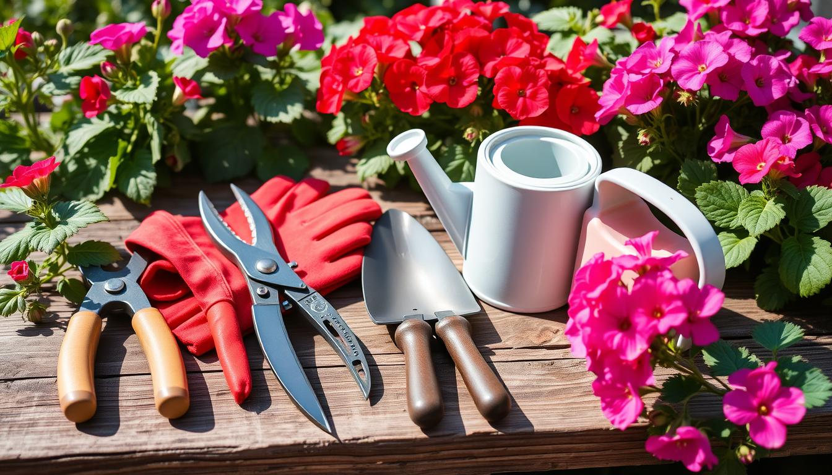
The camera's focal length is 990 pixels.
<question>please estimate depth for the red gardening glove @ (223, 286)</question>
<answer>Somewhere near 85.6 centimeters.</answer>
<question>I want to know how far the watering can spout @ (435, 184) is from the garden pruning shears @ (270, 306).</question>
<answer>They're about 17.7 centimeters apart.</answer>
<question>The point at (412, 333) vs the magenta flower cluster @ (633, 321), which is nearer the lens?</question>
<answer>Closer: the magenta flower cluster @ (633, 321)</answer>
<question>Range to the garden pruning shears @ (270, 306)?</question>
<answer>Its depth is about 83.2 centimeters.</answer>
